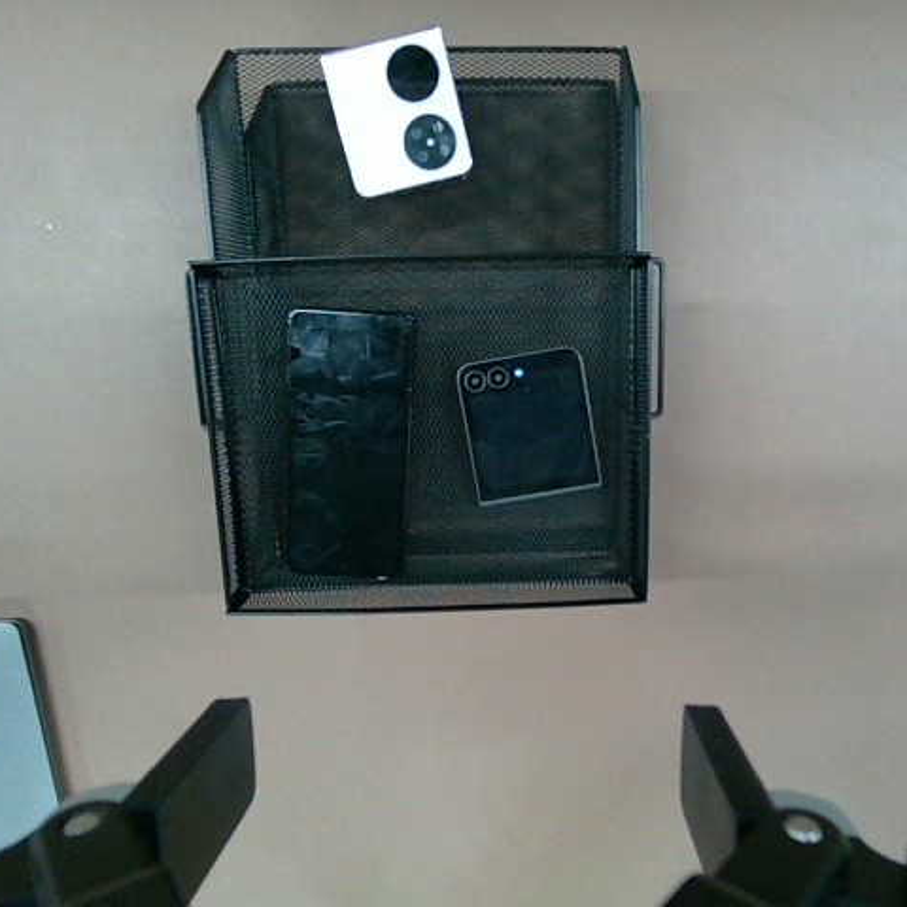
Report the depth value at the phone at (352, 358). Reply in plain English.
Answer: Around 412mm.
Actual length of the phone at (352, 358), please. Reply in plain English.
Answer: 152mm, roughly.
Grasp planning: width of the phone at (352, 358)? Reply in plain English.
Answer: The phone at (352, 358): about 67mm.
